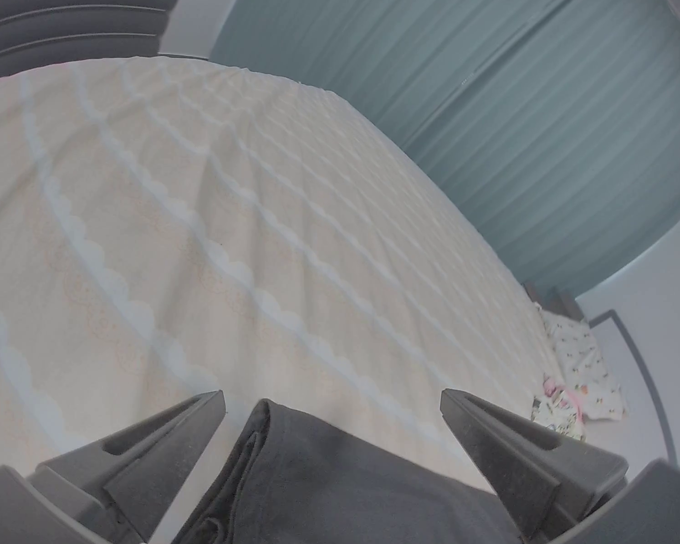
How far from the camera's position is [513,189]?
1.207m

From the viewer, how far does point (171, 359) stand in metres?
0.113

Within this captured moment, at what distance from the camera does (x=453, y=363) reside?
0.953 ft

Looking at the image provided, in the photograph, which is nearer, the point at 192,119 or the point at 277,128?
the point at 192,119

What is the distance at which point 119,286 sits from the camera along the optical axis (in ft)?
0.367

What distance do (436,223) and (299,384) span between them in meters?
0.588

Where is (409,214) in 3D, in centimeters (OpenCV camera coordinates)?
(15.6, -12.9, 51.4)

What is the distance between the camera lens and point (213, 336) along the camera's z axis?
0.137 m

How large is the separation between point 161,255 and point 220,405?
113 millimetres

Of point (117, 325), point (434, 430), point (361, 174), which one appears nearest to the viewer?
point (117, 325)

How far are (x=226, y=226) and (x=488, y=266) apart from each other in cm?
89.2

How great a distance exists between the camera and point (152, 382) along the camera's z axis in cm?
9.9

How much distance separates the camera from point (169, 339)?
0.118 metres

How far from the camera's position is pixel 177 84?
267 millimetres

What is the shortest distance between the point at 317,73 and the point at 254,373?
175.1 cm

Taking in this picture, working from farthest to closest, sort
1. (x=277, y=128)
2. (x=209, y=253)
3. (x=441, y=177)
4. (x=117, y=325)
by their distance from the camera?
1. (x=441, y=177)
2. (x=277, y=128)
3. (x=209, y=253)
4. (x=117, y=325)

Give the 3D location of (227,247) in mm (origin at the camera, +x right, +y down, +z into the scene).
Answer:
(-91, -21, 180)

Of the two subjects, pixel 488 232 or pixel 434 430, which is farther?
pixel 488 232

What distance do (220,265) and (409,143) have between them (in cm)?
147.1

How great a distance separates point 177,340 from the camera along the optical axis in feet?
0.398

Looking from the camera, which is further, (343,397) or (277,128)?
(277,128)

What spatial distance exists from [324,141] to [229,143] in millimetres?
263

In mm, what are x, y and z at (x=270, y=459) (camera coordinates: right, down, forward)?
(-39, 106, 108)
